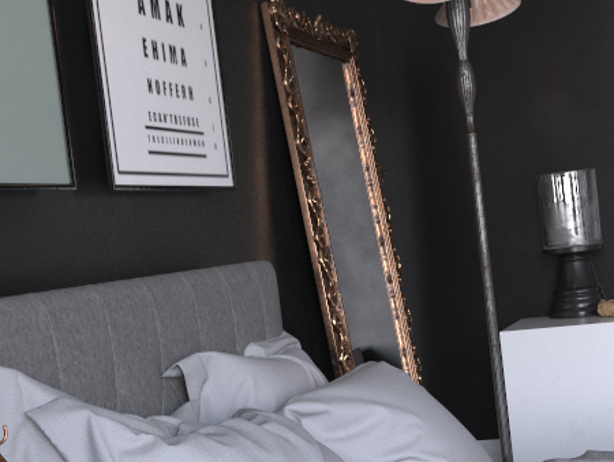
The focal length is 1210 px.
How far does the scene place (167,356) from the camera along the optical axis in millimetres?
2871

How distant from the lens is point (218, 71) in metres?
3.70

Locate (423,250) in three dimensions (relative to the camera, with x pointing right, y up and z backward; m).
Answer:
(0.55, -0.09, -5.68)

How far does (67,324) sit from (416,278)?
3364 mm

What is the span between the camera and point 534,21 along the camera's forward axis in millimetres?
5482

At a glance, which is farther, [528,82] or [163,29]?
[528,82]

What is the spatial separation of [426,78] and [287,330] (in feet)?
6.37

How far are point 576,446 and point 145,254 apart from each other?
7.72 feet

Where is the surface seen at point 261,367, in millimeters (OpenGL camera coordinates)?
(-114, -337, -2989)

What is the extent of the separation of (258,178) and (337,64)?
1035 millimetres

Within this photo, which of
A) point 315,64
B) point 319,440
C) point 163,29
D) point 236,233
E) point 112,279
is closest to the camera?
point 319,440

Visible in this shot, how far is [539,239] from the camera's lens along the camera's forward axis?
5.50 m

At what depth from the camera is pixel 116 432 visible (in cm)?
211

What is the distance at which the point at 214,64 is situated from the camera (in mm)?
3675

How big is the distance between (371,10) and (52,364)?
11.8ft

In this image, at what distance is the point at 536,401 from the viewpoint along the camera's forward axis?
4.87m

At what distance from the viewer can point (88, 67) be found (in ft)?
9.96

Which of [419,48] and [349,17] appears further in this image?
[419,48]

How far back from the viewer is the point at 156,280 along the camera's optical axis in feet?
9.61

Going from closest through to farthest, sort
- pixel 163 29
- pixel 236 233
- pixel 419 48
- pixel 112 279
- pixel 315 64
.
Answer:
pixel 112 279
pixel 163 29
pixel 236 233
pixel 315 64
pixel 419 48

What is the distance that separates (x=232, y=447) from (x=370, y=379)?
2.88 ft

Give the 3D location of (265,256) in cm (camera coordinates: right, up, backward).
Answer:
(-14, -8, -402)

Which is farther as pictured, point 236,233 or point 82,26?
point 236,233
